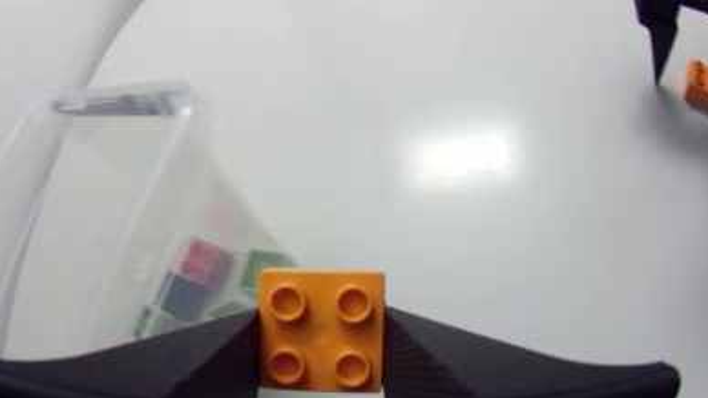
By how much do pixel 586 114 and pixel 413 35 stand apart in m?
0.17

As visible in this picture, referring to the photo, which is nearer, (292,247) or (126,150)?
(126,150)

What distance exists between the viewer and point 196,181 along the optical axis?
0.14 meters

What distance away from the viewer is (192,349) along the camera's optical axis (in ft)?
0.21

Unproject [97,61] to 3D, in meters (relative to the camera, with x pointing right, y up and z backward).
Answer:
(-0.453, 0.252, -0.608)

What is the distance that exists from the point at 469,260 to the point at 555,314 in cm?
6.7

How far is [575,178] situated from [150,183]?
26.1cm

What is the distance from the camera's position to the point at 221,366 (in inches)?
2.55

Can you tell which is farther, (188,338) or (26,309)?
(26,309)

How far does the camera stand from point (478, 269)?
25.7cm

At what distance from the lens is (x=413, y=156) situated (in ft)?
1.01

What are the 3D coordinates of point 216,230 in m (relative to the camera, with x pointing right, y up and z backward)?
(-0.062, -0.014, -0.178)

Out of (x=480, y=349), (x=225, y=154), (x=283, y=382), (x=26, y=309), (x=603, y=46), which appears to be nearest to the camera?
(x=480, y=349)

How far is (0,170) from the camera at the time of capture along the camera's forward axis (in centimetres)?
19.7

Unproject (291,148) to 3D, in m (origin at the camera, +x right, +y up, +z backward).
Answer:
(-0.054, 0.043, -0.350)

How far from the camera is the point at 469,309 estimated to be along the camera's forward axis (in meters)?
0.25

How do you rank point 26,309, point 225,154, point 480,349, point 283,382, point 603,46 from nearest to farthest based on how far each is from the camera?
point 480,349 → point 283,382 → point 26,309 → point 603,46 → point 225,154

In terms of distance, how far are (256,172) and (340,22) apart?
18.7 cm

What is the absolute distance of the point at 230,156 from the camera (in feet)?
1.22

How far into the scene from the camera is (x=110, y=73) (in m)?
0.55

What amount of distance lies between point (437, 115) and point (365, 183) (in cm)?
7.9

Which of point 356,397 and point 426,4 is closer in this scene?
point 356,397

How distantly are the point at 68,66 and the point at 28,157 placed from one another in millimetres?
468
